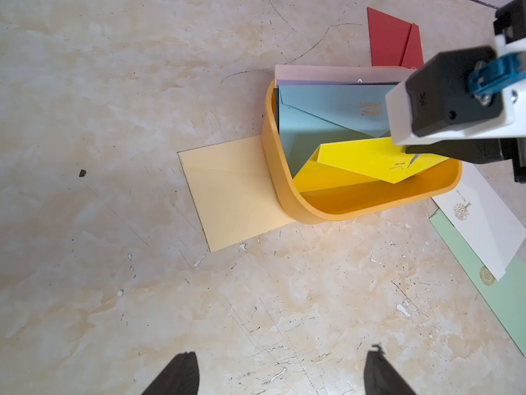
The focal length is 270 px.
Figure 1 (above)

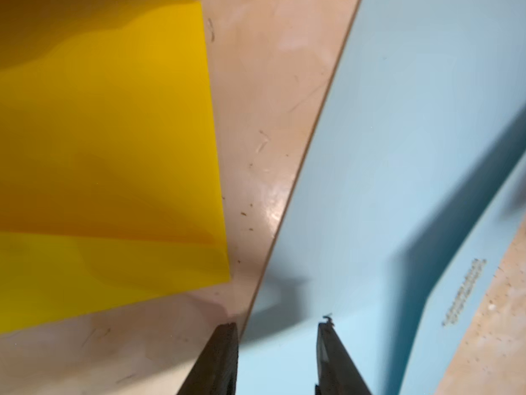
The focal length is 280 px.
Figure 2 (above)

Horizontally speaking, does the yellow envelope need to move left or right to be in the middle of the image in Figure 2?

right

